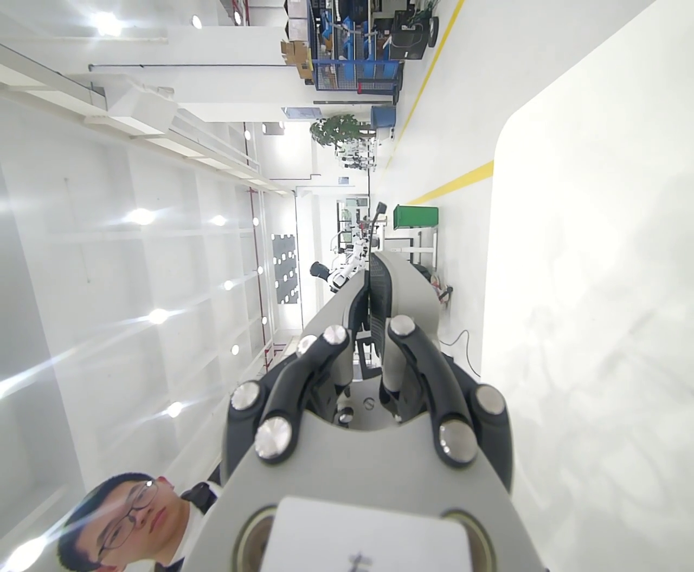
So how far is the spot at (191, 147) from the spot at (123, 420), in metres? Around 4.626 metres.
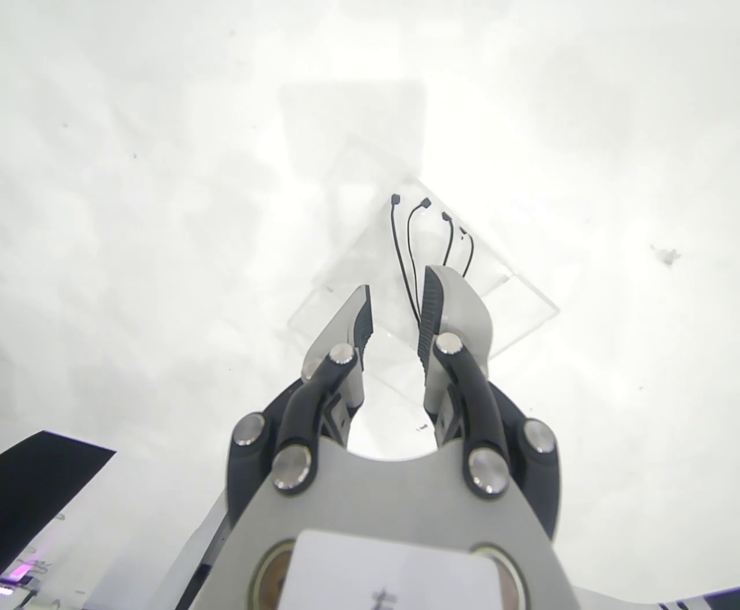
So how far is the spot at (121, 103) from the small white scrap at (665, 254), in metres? Around 0.292 metres.
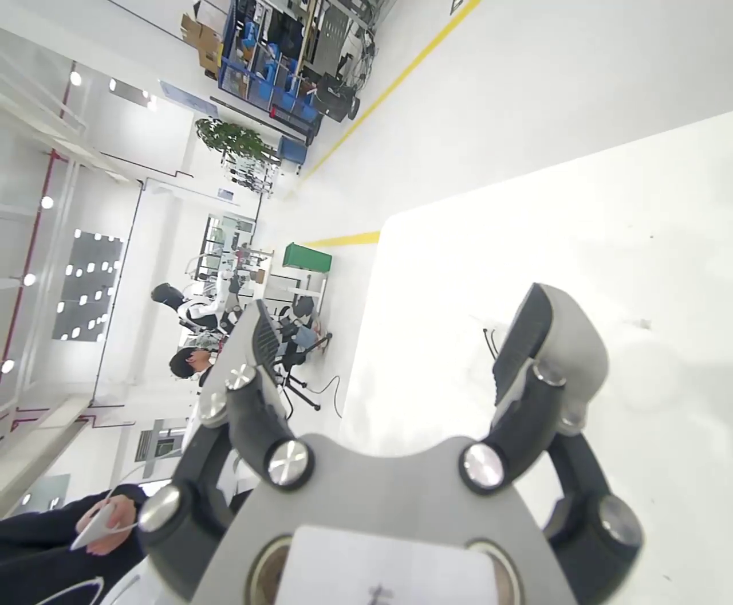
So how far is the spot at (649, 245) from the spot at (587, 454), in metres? Around 0.254 metres.
